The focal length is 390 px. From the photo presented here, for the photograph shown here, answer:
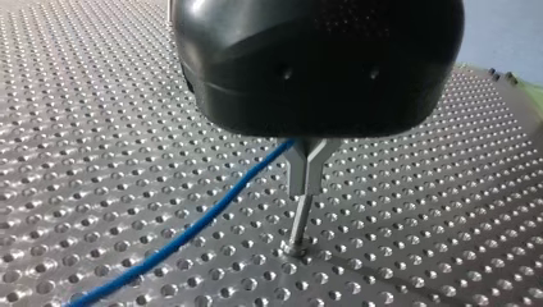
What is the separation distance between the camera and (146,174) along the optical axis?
0.972ft

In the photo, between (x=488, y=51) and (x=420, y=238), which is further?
(x=488, y=51)

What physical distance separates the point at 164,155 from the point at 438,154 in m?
0.268

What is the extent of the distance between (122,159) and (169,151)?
0.124ft

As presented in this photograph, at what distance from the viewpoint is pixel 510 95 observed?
0.594 meters

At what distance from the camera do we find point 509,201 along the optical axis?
344 mm

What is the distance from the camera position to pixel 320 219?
11.22 inches

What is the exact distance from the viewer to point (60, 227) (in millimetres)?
243

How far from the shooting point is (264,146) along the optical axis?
1.174 feet

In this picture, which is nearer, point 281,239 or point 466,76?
point 281,239

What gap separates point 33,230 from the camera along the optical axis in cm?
23.5

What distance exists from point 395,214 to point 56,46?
43.7 centimetres

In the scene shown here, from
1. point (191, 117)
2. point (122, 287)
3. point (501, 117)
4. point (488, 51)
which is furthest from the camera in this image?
point (488, 51)

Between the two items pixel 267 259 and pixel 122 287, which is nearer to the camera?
pixel 122 287

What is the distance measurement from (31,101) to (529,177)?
482mm

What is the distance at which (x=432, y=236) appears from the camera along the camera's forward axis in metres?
0.289

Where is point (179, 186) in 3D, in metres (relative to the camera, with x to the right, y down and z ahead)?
(-0.072, 0.015, 0.292)

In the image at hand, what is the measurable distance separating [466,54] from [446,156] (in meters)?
0.421

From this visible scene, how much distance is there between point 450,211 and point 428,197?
0.022m

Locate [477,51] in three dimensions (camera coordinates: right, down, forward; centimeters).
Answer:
(37.0, -20.9, 71.8)

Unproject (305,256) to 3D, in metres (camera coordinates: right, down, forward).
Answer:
(0.019, 0.059, 0.252)

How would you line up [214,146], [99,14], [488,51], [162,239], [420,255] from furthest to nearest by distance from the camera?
[488,51]
[99,14]
[214,146]
[420,255]
[162,239]

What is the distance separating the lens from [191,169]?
1.020 ft
